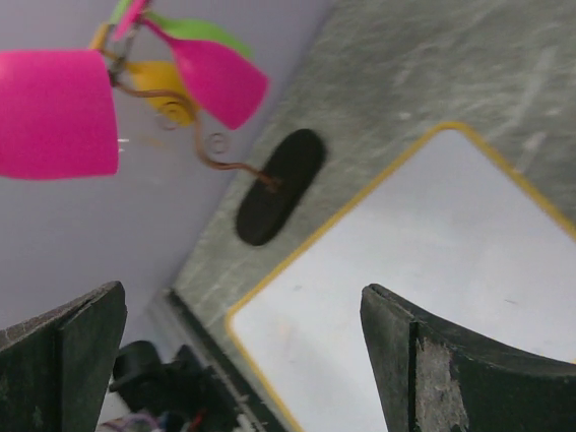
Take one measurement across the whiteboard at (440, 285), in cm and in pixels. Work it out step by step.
Actual size ≈ 29.9 cm
Edge pixels: (273, 398), (554, 210)
Apparent size = √((554 − 273)² + (398 − 210)²) = 338 px
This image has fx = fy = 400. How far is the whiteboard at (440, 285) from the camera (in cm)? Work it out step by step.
Depth = focal length × actual size / apparent size = 400 × 29.9 / 338 = 35.4 cm
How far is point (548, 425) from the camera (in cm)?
5.7
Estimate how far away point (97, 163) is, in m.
0.254
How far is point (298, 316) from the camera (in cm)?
39.5
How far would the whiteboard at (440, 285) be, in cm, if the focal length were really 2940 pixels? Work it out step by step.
Depth = focal length × actual size / apparent size = 2940 × 29.9 / 338 = 260.1 cm
